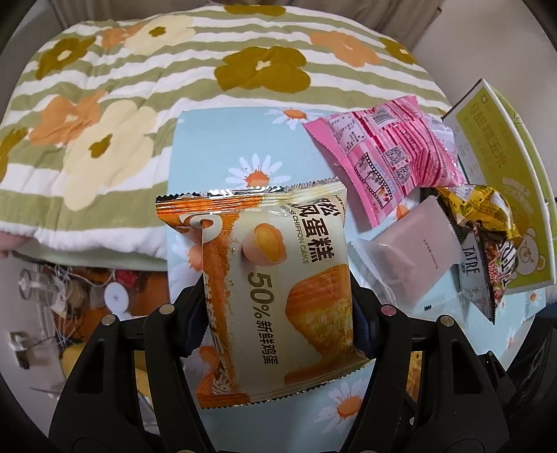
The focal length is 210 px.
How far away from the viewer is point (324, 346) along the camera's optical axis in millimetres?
76

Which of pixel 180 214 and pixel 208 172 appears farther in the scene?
pixel 208 172

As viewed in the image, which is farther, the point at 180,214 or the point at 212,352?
the point at 212,352

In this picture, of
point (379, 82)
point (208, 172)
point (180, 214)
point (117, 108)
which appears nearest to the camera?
point (180, 214)

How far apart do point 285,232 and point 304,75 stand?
0.575m

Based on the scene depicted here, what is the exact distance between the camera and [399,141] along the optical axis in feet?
0.489

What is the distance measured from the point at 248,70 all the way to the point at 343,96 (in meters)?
0.261

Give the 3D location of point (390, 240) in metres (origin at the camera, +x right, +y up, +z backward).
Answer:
(0.084, -0.020, -0.147)

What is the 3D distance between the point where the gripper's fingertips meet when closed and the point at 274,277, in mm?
54

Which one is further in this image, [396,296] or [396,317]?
[396,296]

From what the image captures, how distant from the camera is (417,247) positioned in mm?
142

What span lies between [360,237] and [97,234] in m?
0.398

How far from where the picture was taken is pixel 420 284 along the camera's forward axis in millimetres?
137

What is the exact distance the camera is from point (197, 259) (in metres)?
0.145

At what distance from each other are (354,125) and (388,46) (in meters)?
1.046

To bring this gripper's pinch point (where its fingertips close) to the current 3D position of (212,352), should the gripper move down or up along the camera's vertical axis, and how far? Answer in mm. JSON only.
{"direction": "down", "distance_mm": 64}

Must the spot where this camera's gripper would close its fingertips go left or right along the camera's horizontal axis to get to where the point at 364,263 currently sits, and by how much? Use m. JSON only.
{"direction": "right", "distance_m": 0.068}

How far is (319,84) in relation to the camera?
500 mm

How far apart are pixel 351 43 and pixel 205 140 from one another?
856mm

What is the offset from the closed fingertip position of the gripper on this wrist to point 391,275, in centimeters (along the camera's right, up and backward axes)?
(8.6, -1.3, -1.3)

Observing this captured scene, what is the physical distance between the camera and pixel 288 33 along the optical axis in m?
0.585

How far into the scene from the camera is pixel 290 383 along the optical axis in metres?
0.072

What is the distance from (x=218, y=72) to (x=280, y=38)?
314 millimetres

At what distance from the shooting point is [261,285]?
7.7 centimetres

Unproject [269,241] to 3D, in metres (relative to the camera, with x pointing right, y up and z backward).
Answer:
(-0.004, -0.011, -0.082)

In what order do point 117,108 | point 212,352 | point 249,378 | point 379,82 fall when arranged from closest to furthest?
point 249,378 < point 212,352 < point 117,108 < point 379,82

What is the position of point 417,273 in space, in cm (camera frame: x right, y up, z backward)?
(10.7, -4.6, -13.8)
